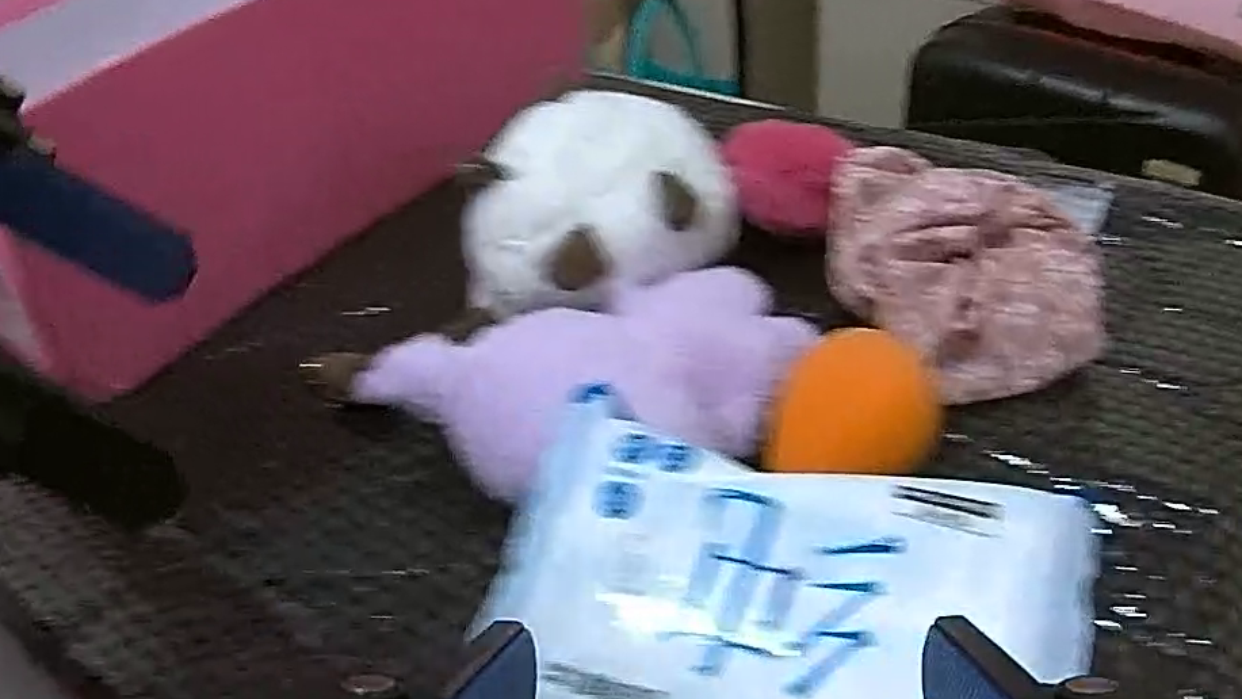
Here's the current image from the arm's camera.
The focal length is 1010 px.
Looking at this image, is the white panda plush at (592, 194) narrow enough for a gripper whose fingers open to 7 in? Answer in JSON.
Answer: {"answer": true}
Toward which side of the frame must the lilac plush at (698, 359) be moved to get to the pink box at (276, 65)? Say left or right. Answer in JSON.
Answer: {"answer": "left"}
With the pink box at (276, 65) as the reference, is the white panda plush at (592, 194) to its left or right in the image? Answer in JSON.
Answer: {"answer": "right"}
